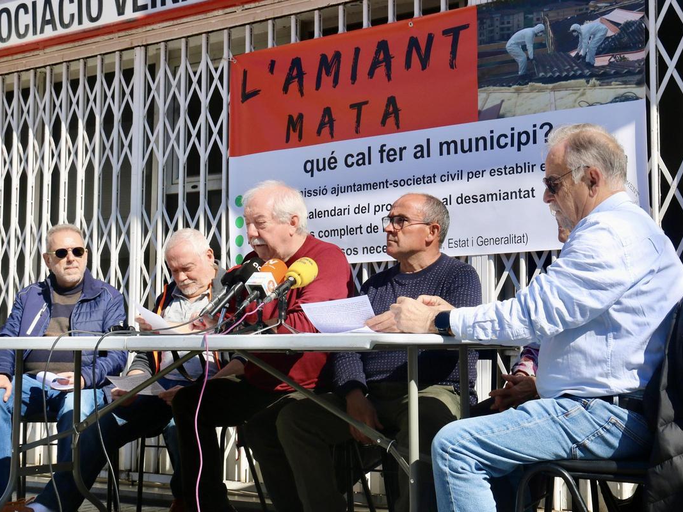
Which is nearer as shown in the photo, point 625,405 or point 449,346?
point 625,405

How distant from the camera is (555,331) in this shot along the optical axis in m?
2.05

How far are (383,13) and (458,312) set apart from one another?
2882 mm

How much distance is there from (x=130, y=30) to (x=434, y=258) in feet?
9.65

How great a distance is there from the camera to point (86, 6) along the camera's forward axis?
207 inches

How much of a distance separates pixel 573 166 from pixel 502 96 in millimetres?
1884

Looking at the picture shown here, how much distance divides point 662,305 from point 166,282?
3465 millimetres

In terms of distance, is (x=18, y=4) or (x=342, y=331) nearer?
(x=342, y=331)

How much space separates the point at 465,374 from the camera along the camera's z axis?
2625mm

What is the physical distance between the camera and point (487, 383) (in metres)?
4.22

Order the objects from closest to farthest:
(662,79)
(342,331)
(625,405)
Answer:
(625,405)
(342,331)
(662,79)

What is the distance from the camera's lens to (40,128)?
568 centimetres

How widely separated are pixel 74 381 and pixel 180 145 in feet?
6.52

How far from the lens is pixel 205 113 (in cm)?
497

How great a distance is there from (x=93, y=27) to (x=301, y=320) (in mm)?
3087

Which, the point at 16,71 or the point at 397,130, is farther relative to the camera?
the point at 16,71

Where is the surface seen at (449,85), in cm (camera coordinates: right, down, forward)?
(54, -85, 419)

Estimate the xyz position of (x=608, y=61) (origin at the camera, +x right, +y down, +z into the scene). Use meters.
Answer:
(1.20, -0.88, 3.77)

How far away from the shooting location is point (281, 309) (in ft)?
8.72

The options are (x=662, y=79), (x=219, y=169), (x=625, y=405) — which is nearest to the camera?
(x=625, y=405)

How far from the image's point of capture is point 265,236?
3326 mm

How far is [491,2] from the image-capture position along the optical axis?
4078mm

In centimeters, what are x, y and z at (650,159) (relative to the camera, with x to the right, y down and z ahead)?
(138, -43, 374)
